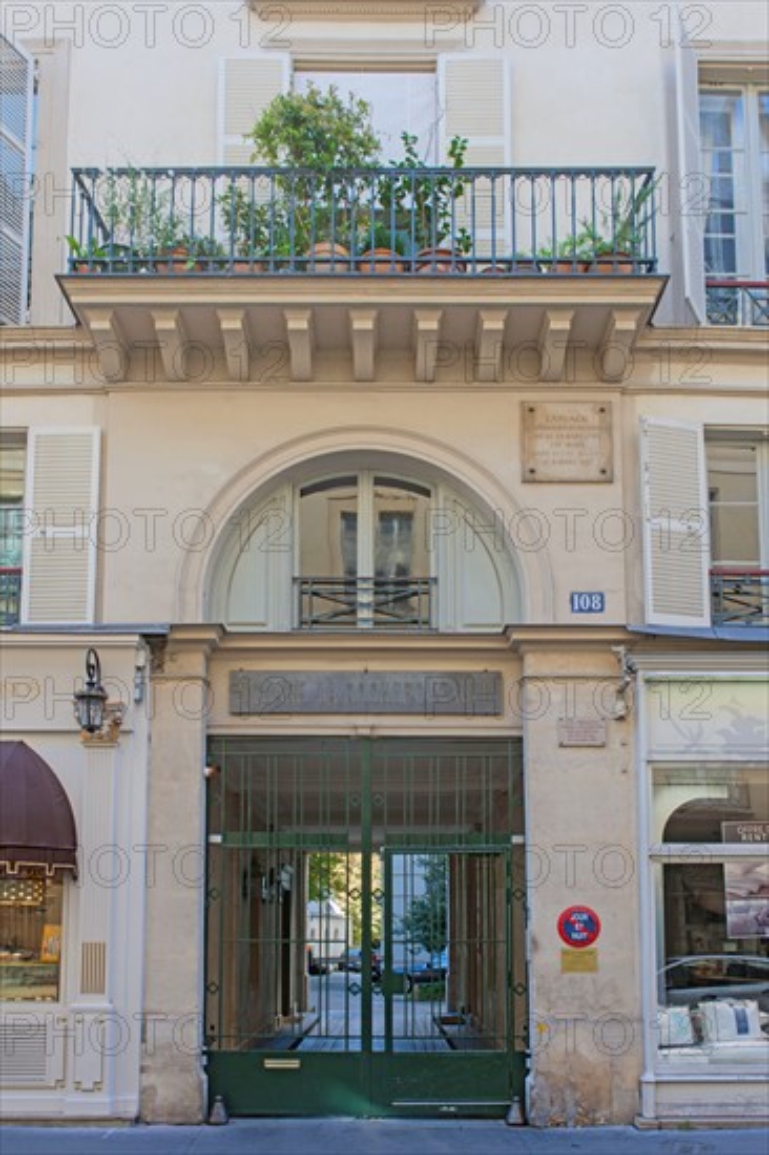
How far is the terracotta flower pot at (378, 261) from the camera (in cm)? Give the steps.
Edges: (358, 263), (403, 263)
Actual span ≈ 34.8 cm
Span in pixels = 403 - 358 = 45 px
Focal length ≈ 1470 px
Depth = focal length × actual span / span in pixels = 1470 × 34.8 / 45 = 1136.8 cm
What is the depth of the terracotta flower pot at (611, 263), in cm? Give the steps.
Edges: (588, 266), (635, 267)
Actual span ≈ 36.0 cm
Span in pixels = √((635 - 588)² + (267 - 266)²) = 47 px
Depth = focal length × actual span / span in pixels = 1470 × 36.0 / 47 = 1126.0 cm
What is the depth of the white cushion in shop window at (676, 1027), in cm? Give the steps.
Edges: (676, 1005), (676, 1047)
Actual span ≈ 31.3 cm
Span in pixels = 1047 - 1005 = 42 px
Depth = focal length × actual span / span in pixels = 1470 × 31.3 / 42 = 1095.5 cm
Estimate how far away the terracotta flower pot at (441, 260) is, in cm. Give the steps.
Edges: (416, 263), (465, 263)
Actual span ≈ 38.5 cm
Span in pixels = 465 - 416 = 49 px
Depth = focal length × actual span / span in pixels = 1470 × 38.5 / 49 = 1155.0 cm
